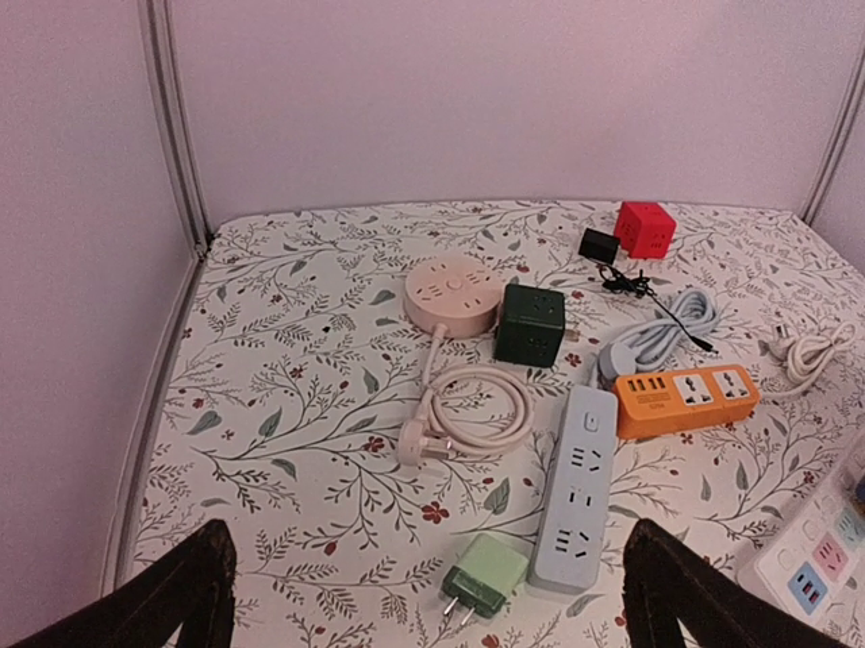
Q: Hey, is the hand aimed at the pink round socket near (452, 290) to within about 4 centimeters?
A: nope
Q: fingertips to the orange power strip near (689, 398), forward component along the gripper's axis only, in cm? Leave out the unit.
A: 23.6
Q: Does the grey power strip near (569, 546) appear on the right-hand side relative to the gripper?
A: yep
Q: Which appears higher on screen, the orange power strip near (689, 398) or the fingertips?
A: the orange power strip near (689, 398)
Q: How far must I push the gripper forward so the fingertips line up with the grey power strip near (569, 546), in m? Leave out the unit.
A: 0.120
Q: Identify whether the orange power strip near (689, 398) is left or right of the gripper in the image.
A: right
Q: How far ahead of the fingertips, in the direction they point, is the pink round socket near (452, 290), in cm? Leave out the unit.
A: 36.8
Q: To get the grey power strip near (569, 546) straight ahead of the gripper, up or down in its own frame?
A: down
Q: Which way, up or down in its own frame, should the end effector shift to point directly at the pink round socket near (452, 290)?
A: down
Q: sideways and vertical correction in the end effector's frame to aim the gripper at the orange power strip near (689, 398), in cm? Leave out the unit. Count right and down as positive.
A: 23.1, 13.1
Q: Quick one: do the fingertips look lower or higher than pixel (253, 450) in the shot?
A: lower
